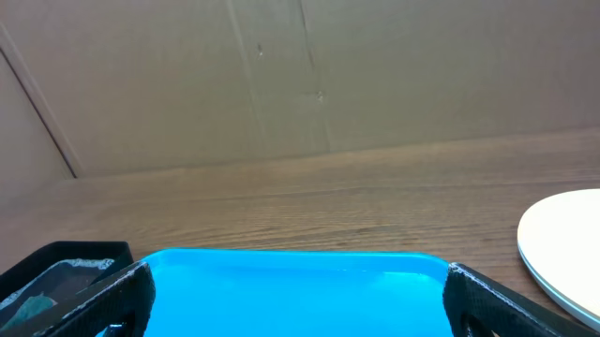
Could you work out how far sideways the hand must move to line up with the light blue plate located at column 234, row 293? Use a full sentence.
Compared with the fingertips, the light blue plate located at column 234, row 293 sits off to the side by 72 mm left.

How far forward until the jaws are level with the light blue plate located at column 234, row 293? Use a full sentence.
Moving straight along its axis, the tool tip reaches the level of the light blue plate located at column 234, row 293 after 182 mm.

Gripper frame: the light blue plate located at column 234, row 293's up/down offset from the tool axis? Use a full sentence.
Measured in the wrist cam image, the light blue plate located at column 234, row 293's vertical distance from the end effector's aim line is 202 mm down.

